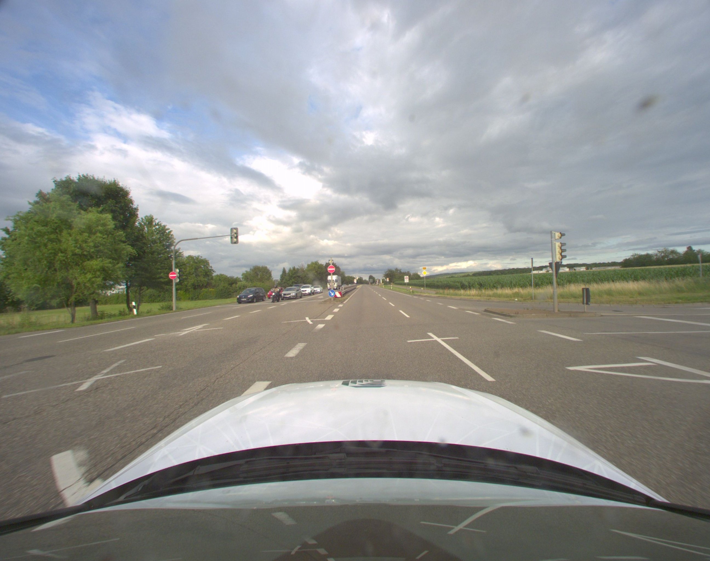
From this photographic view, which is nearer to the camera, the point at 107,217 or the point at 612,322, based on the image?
the point at 612,322

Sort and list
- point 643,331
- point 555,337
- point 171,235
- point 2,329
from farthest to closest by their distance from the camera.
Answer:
1. point 171,235
2. point 2,329
3. point 643,331
4. point 555,337

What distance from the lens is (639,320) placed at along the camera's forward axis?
10.0 m

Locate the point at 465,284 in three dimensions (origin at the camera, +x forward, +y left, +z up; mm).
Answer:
(41565, -16561, -809)

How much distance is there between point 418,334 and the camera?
794 cm

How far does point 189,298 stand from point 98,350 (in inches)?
3209

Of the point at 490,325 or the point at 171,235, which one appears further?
the point at 171,235

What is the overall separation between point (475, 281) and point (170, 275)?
3853cm

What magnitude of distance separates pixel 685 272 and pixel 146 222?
5335 cm

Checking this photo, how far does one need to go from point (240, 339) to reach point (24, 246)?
2204cm

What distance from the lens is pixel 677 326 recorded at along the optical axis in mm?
8656

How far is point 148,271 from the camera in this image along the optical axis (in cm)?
2702

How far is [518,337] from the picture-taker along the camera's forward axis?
7406 millimetres

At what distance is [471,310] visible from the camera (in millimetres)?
15222

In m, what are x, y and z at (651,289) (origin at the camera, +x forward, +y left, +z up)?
(19.44, -21.34, -0.77)

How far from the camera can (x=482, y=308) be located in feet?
51.6

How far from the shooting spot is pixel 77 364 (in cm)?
583

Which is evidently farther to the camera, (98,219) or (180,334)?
(98,219)

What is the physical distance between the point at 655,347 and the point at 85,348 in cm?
1489

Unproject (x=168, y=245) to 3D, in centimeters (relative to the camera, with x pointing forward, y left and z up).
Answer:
(2620, 1894, 323)

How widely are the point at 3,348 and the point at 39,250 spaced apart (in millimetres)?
12769

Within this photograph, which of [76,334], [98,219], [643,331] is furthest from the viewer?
[98,219]

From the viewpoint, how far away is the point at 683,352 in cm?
564
